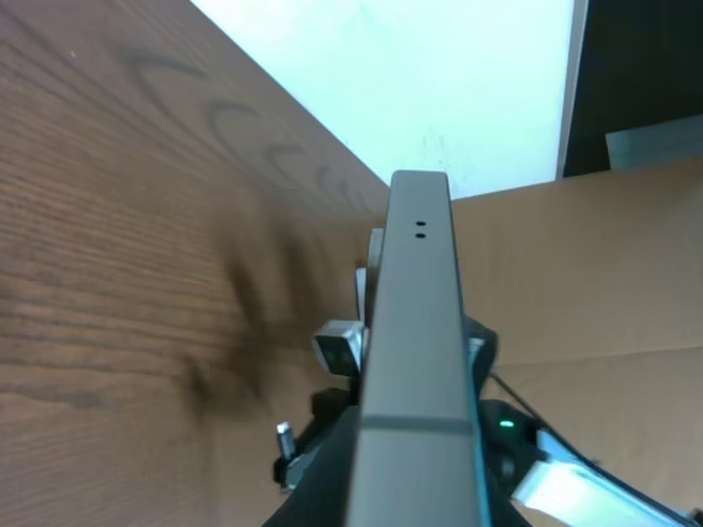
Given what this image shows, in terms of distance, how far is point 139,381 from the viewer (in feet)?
1.119

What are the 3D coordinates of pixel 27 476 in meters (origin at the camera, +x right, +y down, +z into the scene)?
(-0.168, 0.111, 0.264)

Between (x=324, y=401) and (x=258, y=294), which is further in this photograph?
(x=258, y=294)

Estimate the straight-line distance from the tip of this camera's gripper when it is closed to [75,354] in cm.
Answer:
26.8

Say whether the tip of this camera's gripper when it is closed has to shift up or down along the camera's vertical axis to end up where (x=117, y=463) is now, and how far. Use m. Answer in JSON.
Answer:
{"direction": "down", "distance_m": 0.092}

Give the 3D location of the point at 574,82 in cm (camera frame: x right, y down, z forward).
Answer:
(32.4, -26.3, 65.9)

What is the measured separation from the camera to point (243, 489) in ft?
1.398

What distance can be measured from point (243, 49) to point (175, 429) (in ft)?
1.303

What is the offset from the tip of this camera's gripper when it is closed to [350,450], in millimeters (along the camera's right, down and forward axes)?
(-9, -5, -20)

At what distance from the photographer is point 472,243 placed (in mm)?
1124

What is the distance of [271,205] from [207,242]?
0.427 feet

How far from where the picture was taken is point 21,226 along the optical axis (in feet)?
0.921

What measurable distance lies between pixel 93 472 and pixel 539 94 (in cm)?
68.9

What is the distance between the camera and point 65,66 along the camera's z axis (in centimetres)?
32.3

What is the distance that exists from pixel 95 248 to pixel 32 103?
3.58 inches

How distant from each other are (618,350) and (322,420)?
822 mm

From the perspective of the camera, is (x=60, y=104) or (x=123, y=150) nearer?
(x=60, y=104)

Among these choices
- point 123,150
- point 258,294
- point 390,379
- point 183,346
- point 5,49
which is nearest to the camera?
point 390,379

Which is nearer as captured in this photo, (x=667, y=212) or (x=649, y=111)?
(x=667, y=212)

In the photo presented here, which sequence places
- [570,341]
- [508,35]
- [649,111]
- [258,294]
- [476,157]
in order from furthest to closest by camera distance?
[649,111]
[570,341]
[476,157]
[508,35]
[258,294]

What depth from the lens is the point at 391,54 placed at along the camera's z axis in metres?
0.565

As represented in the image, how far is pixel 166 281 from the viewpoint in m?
0.378

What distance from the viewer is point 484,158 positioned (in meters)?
0.920

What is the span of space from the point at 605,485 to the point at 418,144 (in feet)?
1.972

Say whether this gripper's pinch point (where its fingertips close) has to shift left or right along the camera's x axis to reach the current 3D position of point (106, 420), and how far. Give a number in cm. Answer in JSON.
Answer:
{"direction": "left", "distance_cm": 16.1}

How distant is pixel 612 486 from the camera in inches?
15.72

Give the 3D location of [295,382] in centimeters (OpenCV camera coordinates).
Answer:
(-6.1, 13.3, 53.8)
